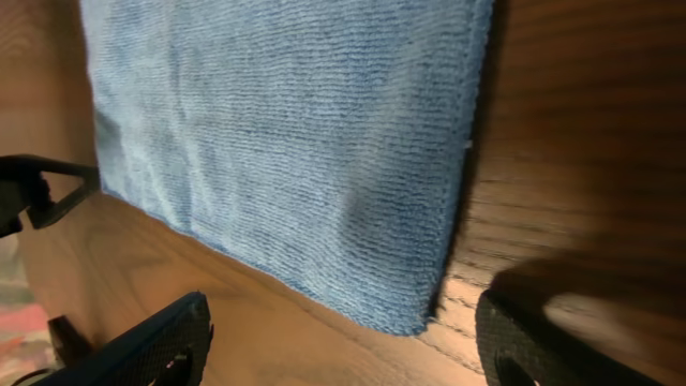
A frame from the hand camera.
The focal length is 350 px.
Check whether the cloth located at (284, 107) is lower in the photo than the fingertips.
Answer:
no
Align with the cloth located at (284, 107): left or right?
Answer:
left
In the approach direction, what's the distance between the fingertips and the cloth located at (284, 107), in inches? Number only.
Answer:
2.3
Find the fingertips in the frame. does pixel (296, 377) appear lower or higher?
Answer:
lower
